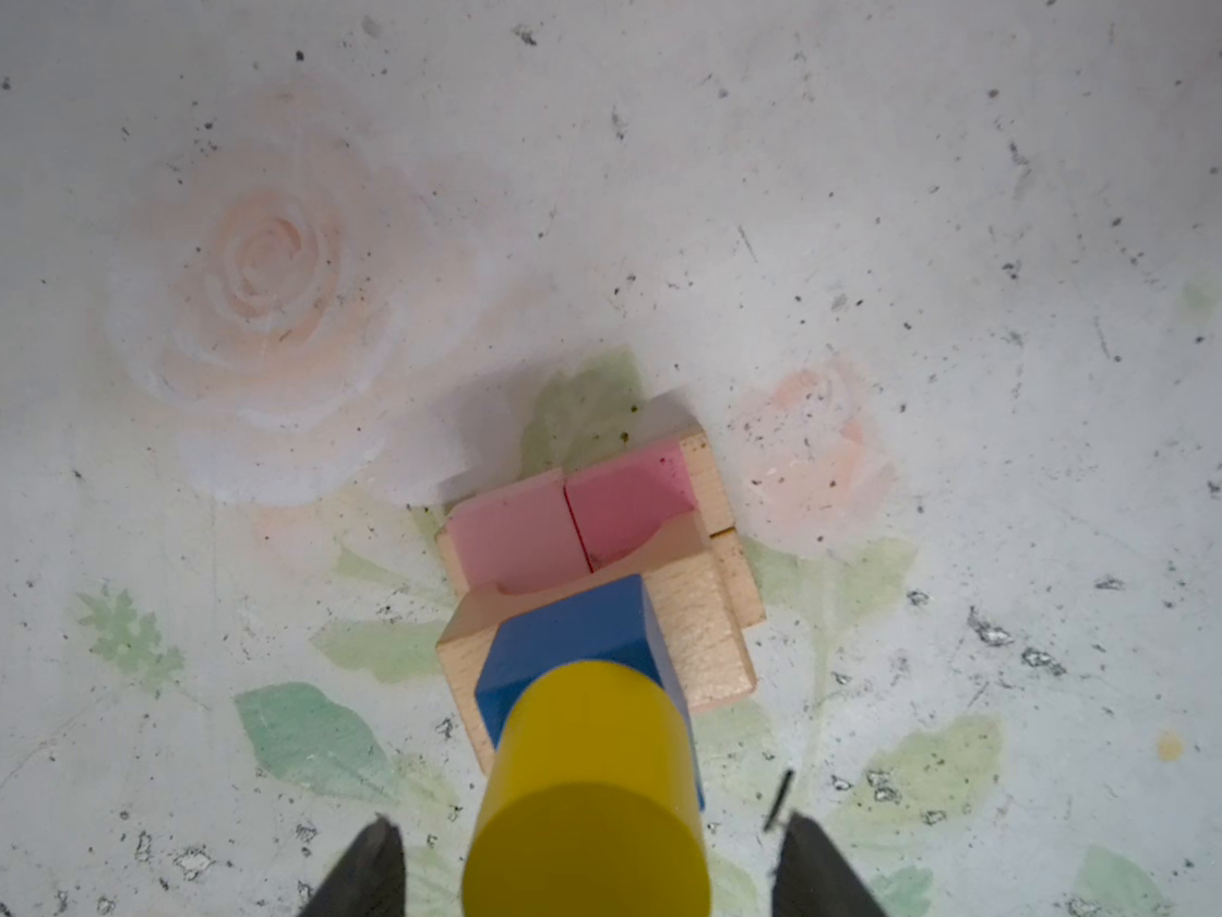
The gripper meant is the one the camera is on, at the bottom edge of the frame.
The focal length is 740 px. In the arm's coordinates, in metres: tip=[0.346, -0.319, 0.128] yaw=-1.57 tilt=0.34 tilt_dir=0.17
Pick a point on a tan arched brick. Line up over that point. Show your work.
Tan arched brick: at (710, 634)
Going straight down, the gripper lands at: (586, 875)
Offset right in the picture ≈ 0.022 m
Offset up in the picture ≈ 0.010 m
Picture right, in the arm's axes = (cos(yaw), sin(yaw)) = (cos(-1.57), sin(-1.57)) = (0.001, -1.000)
Picture up, in the arm's axes = (-sin(yaw), cos(yaw)) = (1.000, 0.001)
Move = offset right × picture right + offset up × picture up = 0.022 × (0.001, -1.000) + 0.010 × (1.000, 0.001) = (0.010, -0.022) m
Goal = tip + move = (0.346, -0.319) + (0.010, -0.022) = (0.356, -0.341) m
Distance to move = √(0.010² + (-0.022)²) = 0.024 m
Lined up before the move (within 0.02 m)? 0.024 ≥ 0.02, so no
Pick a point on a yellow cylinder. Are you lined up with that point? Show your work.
Yellow cylinder: at (583, 897)
Going straight down, the gripper lands at: (586, 875)
Offset right in the picture ≈ 0.000 m
Offset up in the picture ≈ 0.002 m
Picture right, in the arm's axes = (cos(yaw), sin(yaw)) = (cos(-1.57), sin(-1.57)) = (0.001, -1.000)
Picture up, in the arm's axes = (-sin(yaw), cos(yaw)) = (1.000, 0.001)
Move = offset right × picture right + offset up × picture up = 0.000 × (0.001, -1.000) + 0.002 × (1.000, 0.001) = (0.002, 0.000) m
Goal = tip + move = (0.346, -0.319) + (0.002, 0.000) = (0.348, -0.319) m
Distance to move = √(0.002² + 0.000²) = 0.002 m
Lined up (within 0.02 m)? 0.002 < 0.02, so yes
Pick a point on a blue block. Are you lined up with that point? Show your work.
Blue block: at (570, 642)
Going straight down, the gripper lands at: (586, 875)
Offset right in the picture ≈ -0.004 m
Offset up in the picture ≈ 0.017 m
Picture right, in the arm's axes = (cos(yaw), sin(yaw)) = (cos(-1.57), sin(-1.57)) = (0.001, -1.000)
Picture up, in the arm's axes = (-sin(yaw), cos(yaw)) = (1.000, 0.001)
Move = offset right × picture right + offset up × picture up = -0.004 × (0.001, -1.000) + 0.017 × (1.000, 0.001) = (0.017, 0.004) m
Goal = tip + move = (0.346, -0.319) + (0.017, 0.004) = (0.363, -0.315) m
Distance to move = √(0.017² + 0.004²) = 0.017 m
Lined up (within 0.02 m)? 0.017 < 0.02, so yes
